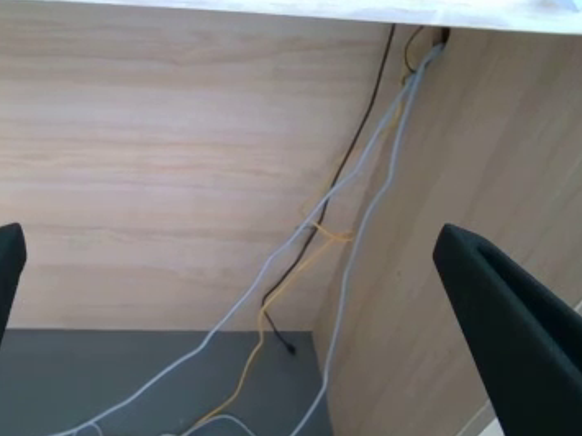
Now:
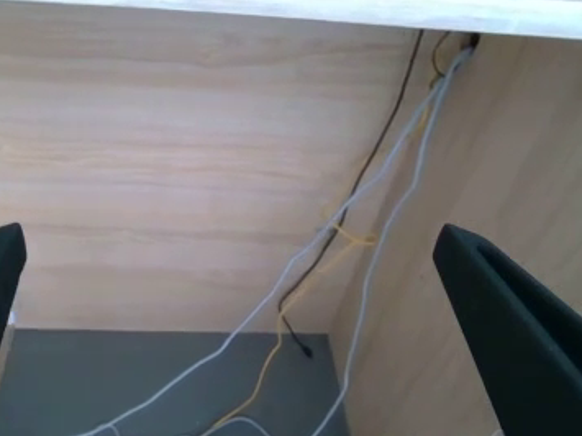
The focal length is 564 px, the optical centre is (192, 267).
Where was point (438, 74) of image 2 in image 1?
[409, 70]
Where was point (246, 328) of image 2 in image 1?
[226, 326]
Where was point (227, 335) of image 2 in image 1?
[206, 333]
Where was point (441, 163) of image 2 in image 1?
[415, 159]
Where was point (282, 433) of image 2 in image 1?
[264, 430]
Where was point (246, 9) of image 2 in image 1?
[177, 2]
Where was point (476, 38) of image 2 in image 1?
[446, 34]
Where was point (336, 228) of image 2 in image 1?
[316, 226]
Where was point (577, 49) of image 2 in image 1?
[538, 45]
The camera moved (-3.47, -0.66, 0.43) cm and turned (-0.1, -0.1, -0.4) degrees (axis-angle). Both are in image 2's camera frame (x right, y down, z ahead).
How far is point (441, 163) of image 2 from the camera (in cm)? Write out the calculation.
Match in image 1: (415, 159)
Lens distortion: small
With the camera's turn undone = (415, 159) rotated by (0.1, 0.1, 0.4) degrees = (417, 159)
Shift in x = 417 − 441 = -24 px
Pixels from centre = 417 − 192 = 225 px
Depth = (focal length × move right − pixels from centre × move ahead) ÷ shift = (564 × (-3.47) − 225 × 0.43) ÷ (-24) = (-1957.08 − 96.75) ÷ (-24) = -2053.83 ÷ (-24) = 85.6 cm
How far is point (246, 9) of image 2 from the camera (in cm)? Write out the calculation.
Match in image 1: (177, 2)
Lens distortion: small
With the camera's turn undone = (177, 2) rotated by (0.1, 0.1, 0.4) degrees = (180, 1)
Shift in x = 180 − 246 = -66 px
Pixels from centre = 180 − 192 = -12 px
Depth = (focal length × move right − pixels from centre × move ahead) ÷ shift = (564 × (-3.47) − (-12) × 0.43) ÷ (-66) = (-1957.08 − (-5.16)) ÷ (-66) = -1951.92 ÷ (-66) = 29.6 cm
